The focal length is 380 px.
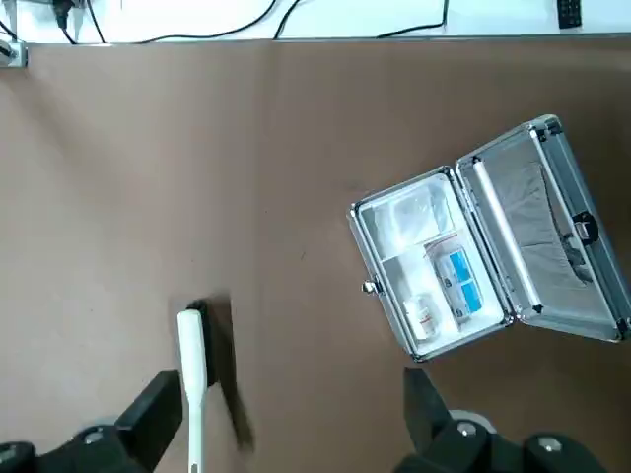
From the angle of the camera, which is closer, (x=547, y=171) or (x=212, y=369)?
(x=547, y=171)

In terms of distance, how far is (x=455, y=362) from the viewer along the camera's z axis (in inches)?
26.08

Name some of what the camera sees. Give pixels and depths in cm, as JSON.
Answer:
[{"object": "table", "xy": [286, 246], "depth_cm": 66.7}]

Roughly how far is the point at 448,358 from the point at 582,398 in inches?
9.63

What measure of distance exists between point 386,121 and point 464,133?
0.139 metres

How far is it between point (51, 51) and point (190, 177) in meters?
0.339

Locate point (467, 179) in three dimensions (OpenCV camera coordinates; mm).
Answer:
(216, -84, 545)

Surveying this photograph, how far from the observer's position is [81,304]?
2.185ft

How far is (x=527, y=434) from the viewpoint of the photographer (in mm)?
660

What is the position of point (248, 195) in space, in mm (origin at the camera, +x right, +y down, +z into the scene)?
(-119, -75, 670)

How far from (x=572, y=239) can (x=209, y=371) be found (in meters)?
0.569

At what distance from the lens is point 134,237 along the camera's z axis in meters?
0.669

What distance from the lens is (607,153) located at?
2.196 feet

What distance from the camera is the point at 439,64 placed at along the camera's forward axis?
0.674 meters

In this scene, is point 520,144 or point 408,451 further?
point 408,451

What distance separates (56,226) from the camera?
0.669 metres

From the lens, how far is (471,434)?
9.3cm
